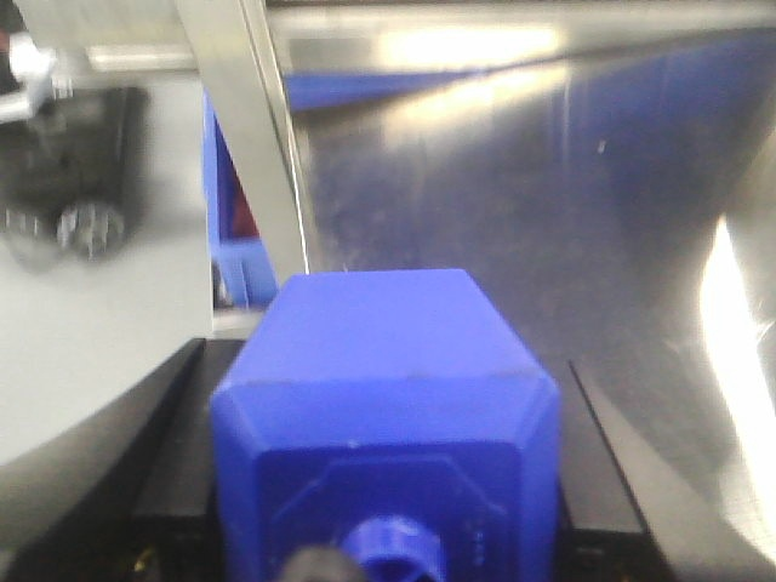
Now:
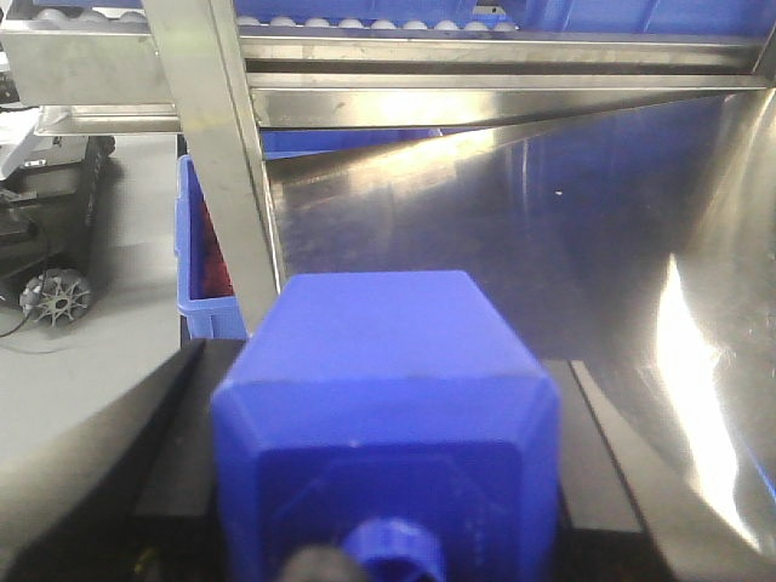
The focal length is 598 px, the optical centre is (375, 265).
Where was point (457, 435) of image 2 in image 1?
moved
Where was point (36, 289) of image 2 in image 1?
[72, 222]
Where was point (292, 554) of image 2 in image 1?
on the gripper
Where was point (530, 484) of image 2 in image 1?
on the gripper
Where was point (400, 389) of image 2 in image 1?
moved
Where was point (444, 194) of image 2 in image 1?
[478, 148]
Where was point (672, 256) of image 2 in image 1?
[721, 220]
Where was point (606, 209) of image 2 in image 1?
[654, 164]
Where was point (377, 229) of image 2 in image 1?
[406, 188]
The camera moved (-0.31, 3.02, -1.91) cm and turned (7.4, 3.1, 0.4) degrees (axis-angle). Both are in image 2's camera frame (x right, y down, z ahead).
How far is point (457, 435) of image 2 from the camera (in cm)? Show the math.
In image 1: it moved, so can't triangulate
Depth by eye ≈ 6.9 cm
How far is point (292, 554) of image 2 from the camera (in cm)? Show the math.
In image 1: it moves with the camera, so can't triangulate
Depth by eye ≈ 7.1 cm
